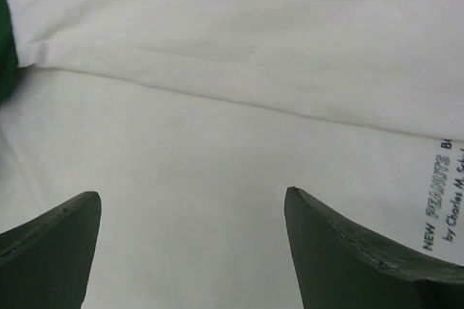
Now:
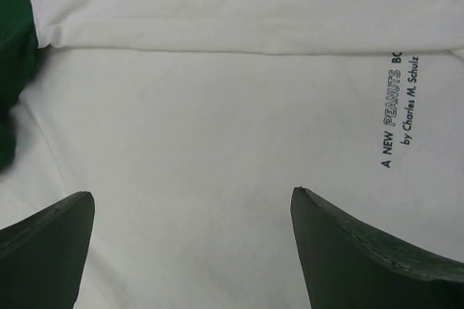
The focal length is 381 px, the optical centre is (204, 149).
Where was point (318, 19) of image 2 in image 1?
[362, 85]
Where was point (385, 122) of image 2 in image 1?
[427, 213]
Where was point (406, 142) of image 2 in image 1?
[449, 238]
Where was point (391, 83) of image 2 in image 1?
[438, 171]
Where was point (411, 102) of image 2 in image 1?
[458, 195]
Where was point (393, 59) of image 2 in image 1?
[442, 144]
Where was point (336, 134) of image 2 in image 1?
[372, 218]
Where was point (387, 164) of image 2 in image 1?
hidden
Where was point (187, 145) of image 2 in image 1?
[198, 206]
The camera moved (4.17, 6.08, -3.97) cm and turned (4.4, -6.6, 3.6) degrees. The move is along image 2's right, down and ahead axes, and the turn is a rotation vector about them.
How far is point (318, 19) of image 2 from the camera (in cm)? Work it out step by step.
In image 1: (362, 85)
Lens distortion: small
Without the rotation = (362, 85) rotated by (-4.4, 6.6, -3.6) degrees = (410, 100)
Disparity in x = 410 - 318 = 92 px
Pixels from centre = 410 - 204 = 206 px
Depth = (focal length * move right - pixels from centre * move ahead) / disparity = (381 * 4.17 - 206 * (-3.97)) / 92 = (1588.77 - (-817.82)) / 92 = 2406.59 / 92 = 26.2 cm
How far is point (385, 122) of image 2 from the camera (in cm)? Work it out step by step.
In image 1: (427, 213)
Lens distortion: small
Without the rotation = (427, 213) rotated by (-4.4, 6.6, -3.6) degrees = (500, 233)
Disparity in x = 500 - 385 = 115 px
Pixels from centre = 500 - 204 = 296 px
Depth = (focal length * move right - pixels from centre * move ahead) / disparity = (381 * 4.17 - 296 * (-3.97)) / 115 = (1588.77 - (-1175.12)) / 115 = 2763.89 / 115 = 24.0 cm
